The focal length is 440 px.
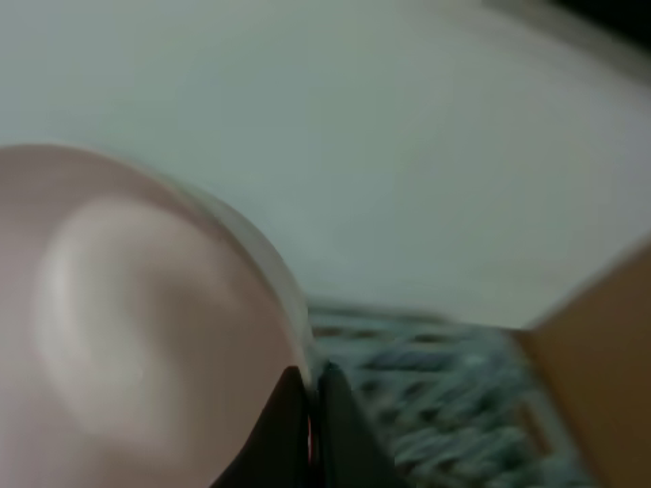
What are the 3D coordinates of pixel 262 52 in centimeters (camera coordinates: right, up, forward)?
(-4.3, 13.1, 29.8)

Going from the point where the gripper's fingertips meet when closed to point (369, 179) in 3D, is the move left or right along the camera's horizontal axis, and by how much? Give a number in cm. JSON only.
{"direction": "right", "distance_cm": 4.5}

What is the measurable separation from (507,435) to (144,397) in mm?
443

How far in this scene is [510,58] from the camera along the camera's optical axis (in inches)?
13.82

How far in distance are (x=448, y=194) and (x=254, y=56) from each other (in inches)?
9.42

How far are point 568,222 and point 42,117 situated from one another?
532 mm

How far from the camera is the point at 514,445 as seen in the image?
45.9cm

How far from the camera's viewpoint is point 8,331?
0.411ft

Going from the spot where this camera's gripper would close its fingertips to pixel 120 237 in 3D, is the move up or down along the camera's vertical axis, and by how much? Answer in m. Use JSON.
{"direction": "up", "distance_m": 0.036}

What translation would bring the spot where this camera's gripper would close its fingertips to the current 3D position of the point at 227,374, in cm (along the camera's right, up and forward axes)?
(-2.4, -0.4, 3.4)

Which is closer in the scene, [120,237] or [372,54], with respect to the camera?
[120,237]

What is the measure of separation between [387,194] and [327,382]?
0.356 metres

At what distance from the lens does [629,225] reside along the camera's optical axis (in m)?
0.548

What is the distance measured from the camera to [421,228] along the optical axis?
1.557 ft

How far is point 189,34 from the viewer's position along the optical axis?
0.913 feet

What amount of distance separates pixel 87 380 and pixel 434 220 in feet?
1.289

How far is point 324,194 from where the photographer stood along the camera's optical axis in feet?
1.337

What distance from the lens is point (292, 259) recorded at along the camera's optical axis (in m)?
0.463

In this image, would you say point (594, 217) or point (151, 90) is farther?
point (594, 217)

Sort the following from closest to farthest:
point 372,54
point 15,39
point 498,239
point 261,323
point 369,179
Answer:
point 261,323
point 15,39
point 372,54
point 369,179
point 498,239

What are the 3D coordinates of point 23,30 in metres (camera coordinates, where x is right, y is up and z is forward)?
(-0.181, 0.128, 0.252)

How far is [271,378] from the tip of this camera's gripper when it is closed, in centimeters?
3.3

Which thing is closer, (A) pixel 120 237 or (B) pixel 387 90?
(A) pixel 120 237

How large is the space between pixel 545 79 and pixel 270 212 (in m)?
0.261

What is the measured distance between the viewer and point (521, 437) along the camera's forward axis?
0.460 meters

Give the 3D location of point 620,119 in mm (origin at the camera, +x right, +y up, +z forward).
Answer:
(278, 117, 425)

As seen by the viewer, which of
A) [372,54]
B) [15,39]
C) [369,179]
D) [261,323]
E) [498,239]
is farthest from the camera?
[498,239]
